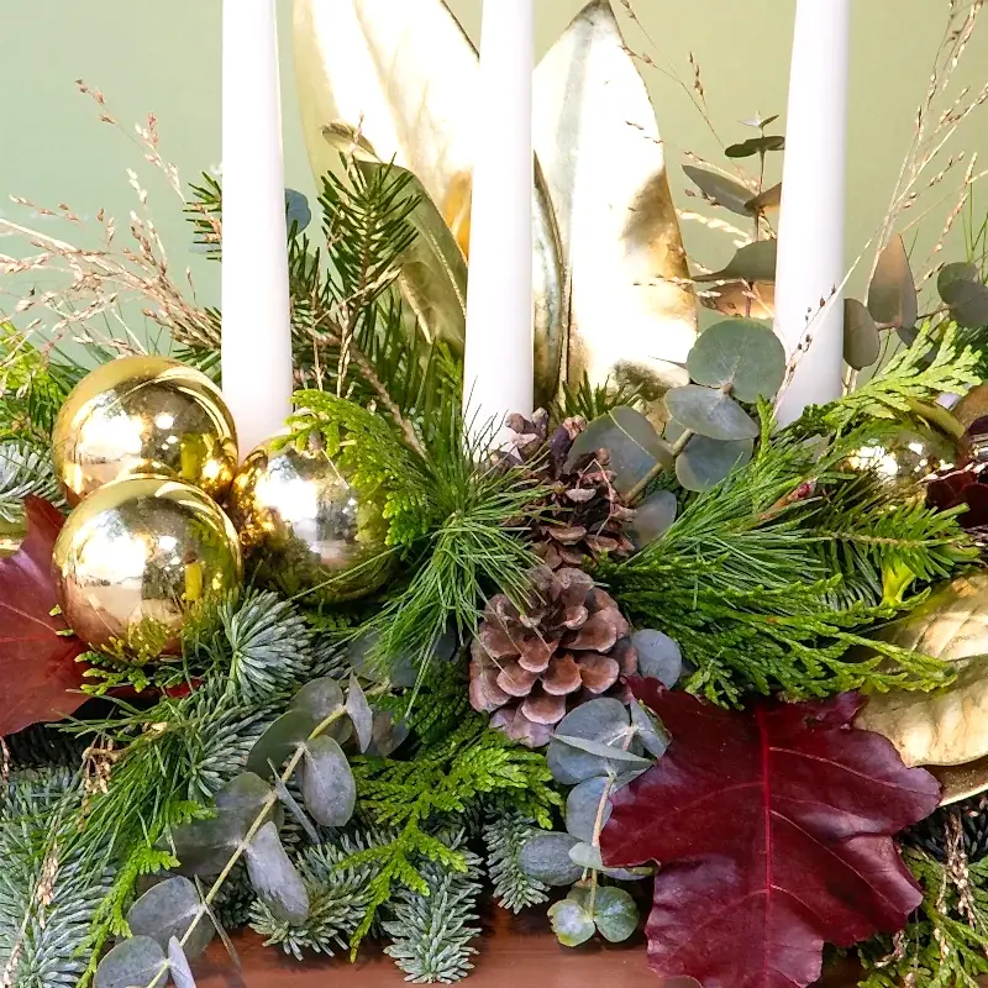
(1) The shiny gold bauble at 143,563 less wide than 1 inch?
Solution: no
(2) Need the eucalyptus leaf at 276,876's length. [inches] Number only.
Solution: 1.2
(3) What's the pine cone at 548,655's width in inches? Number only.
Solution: 2.1
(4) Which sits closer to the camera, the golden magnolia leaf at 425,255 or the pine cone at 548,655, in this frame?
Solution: pine cone
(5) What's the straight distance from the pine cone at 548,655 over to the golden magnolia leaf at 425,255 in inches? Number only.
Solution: 8.6
